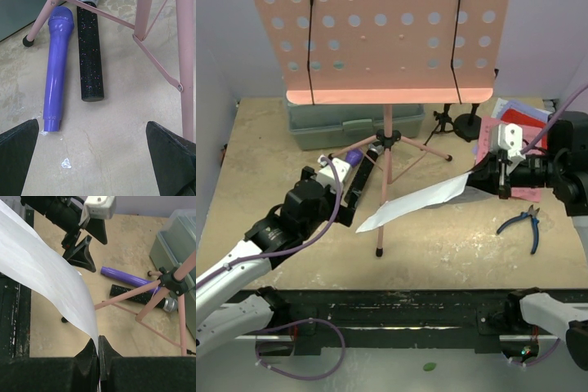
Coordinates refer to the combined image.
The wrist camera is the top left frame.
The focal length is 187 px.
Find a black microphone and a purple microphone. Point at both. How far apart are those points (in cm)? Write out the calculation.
Black microphone: pixel (89, 54), depth ≈ 32.4 cm
Purple microphone: pixel (56, 71), depth ≈ 32.6 cm
Difference across the image ≈ 6.6 cm
Depth difference = 32.6 − 32.4 = 0.2 cm
Distance = √(difference across the image² + depth difference²) = √(6.6² + 0.2²) = 6.6 cm
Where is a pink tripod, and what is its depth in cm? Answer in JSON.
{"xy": [185, 54], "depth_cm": 17.9}
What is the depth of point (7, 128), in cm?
34.1
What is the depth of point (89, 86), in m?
0.31
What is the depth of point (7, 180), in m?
0.10
